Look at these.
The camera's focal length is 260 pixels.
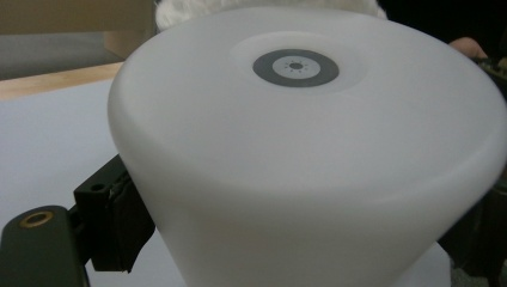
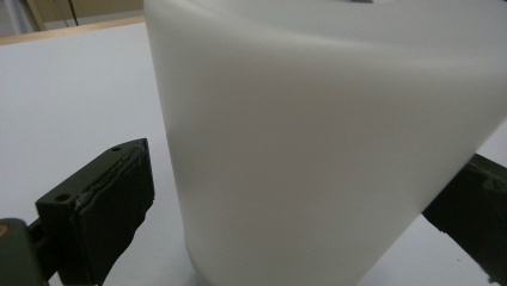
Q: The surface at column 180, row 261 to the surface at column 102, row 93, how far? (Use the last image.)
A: It's about 177 millimeters.
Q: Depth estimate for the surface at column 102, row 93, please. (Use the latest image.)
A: The depth is 233 millimeters.
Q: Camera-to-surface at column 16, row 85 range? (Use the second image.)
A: Roughly 232 millimeters from the viewpoint.
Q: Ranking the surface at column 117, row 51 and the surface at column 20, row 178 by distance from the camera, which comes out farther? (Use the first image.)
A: Farther: the surface at column 117, row 51
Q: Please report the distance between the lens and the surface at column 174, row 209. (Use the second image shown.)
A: It's about 152 millimeters away.
